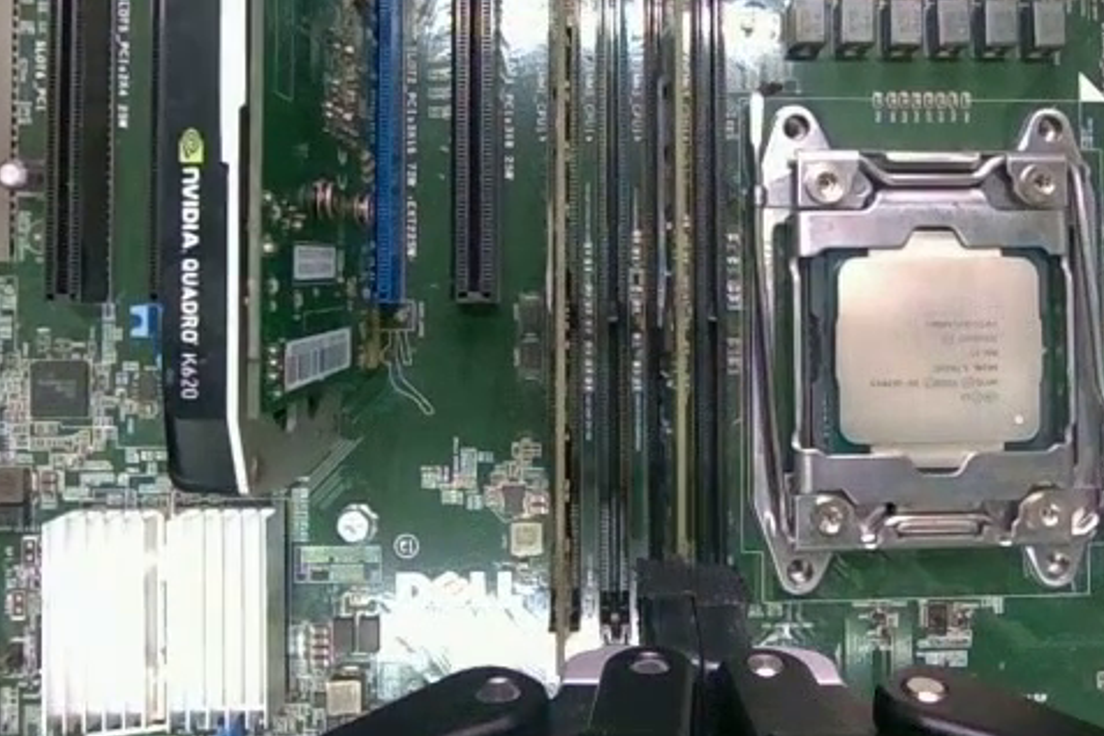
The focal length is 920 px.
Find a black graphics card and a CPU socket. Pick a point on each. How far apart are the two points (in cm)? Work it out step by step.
Black graphics card: pixel (207, 146), depth ~ 12.3 cm
CPU socket: pixel (936, 355), depth ~ 18.9 cm
Offset across the image ~ 12.6 cm
Depth offset = 18.9 - 12.3 = 6.6 cm
Straight-line distance = sqrt(offset across the image**2 + depth offset**2) = sqrt(12.6**2 + 6.6**2) = 14.2 cm
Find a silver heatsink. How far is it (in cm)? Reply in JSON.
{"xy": [151, 612], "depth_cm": 17.9}
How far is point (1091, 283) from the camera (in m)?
0.193
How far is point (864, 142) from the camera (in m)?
0.197
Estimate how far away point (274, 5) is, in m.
0.128
